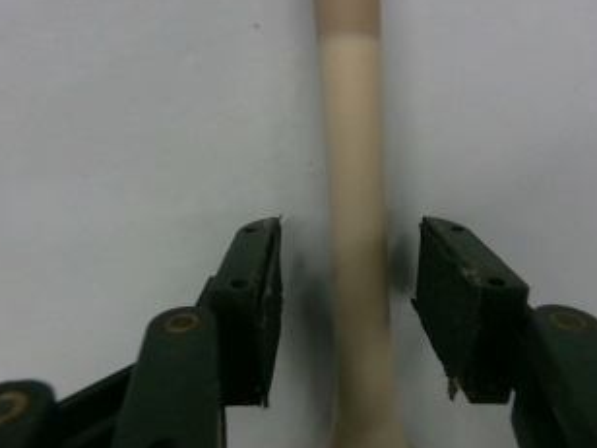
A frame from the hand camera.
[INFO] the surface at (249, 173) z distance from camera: 10.4 cm
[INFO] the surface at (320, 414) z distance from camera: 10.9 cm
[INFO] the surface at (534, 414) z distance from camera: 6.2 cm
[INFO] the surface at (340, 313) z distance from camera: 8.9 cm
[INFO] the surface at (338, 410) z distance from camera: 9.6 cm
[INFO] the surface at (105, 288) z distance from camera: 10.8 cm
